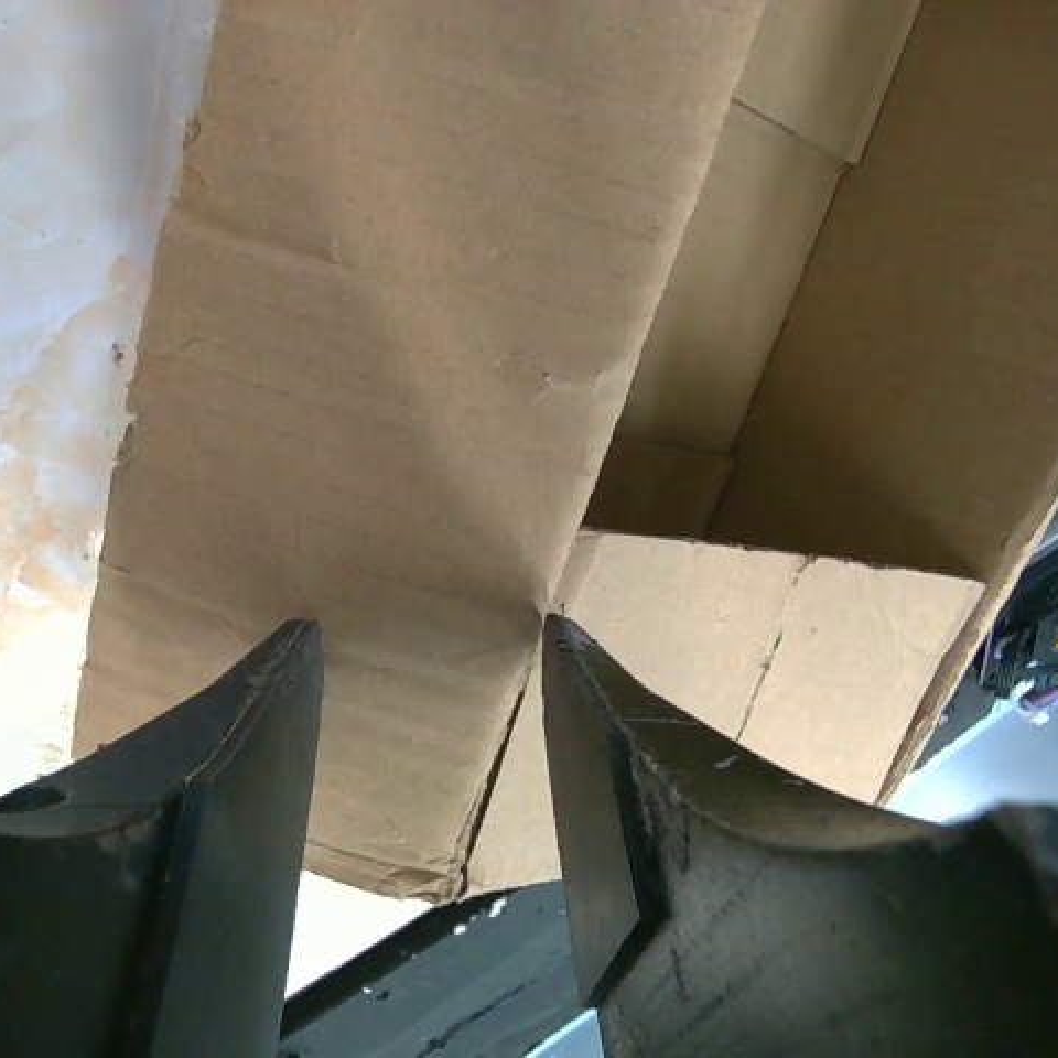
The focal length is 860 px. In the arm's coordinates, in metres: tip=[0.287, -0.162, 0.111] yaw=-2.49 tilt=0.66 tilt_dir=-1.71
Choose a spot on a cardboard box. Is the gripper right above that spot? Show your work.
Cardboard box: pixel (428, 232)
Where the gripper would land: (427, 639)
Gap right in the picture ≈ 0.005 m
Gap up in the picture ≈ 0.066 m
Picture right, in the arm's axes = (cos(yaw), sin(yaw)) = (cos(-2.49), sin(-2.49)) = (-0.795, -0.606)
Picture up, in the arm's axes = (-sin(yaw), cos(yaw)) = (0.606, -0.795)
Move = gap right * picture right + gap up * picture up = 0.005 * (-0.795, -0.606) + 0.066 * (0.606, -0.795) = (0.036, -0.056) m
Goal = tip + move = (0.287, -0.162) + (0.036, -0.056) = (0.323, -0.218) m
Distance to move = sqrt(0.036^2 + (-0.056)^2) = 0.067 m
Lined up (within 0.02 m)? 0.067 >= 0.02, so no
